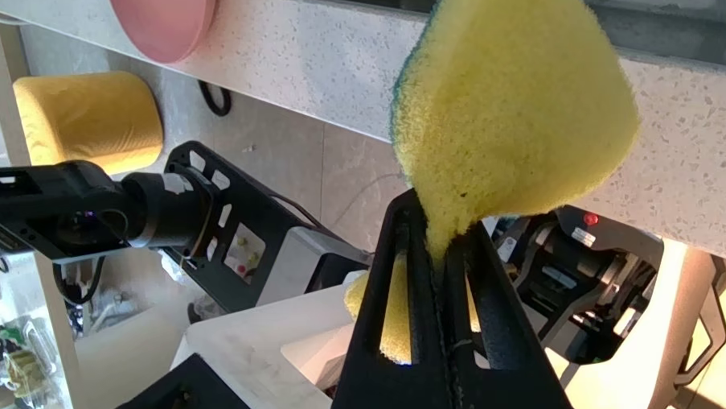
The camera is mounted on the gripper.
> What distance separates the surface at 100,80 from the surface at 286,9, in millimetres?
2059
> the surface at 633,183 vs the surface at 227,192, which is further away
surface at 227,192
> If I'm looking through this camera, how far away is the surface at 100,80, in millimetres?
2218
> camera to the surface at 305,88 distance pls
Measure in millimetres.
481
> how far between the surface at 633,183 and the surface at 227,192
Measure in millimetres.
459
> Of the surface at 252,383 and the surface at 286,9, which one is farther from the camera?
surface at 286,9
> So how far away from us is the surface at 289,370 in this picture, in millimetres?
327
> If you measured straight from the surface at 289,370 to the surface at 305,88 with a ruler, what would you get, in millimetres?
262
